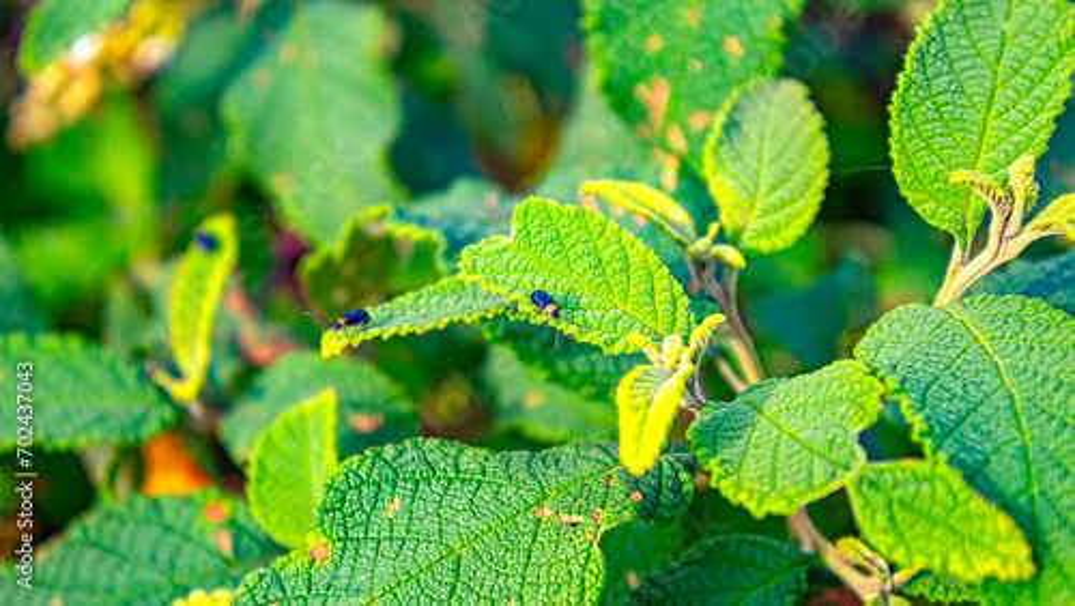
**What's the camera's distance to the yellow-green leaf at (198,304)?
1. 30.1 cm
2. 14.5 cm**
1.

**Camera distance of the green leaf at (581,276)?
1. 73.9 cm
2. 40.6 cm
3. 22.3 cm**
3.

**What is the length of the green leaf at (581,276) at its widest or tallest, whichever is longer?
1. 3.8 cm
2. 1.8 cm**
1.

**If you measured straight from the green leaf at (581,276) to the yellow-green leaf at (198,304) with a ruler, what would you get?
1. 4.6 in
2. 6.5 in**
1.

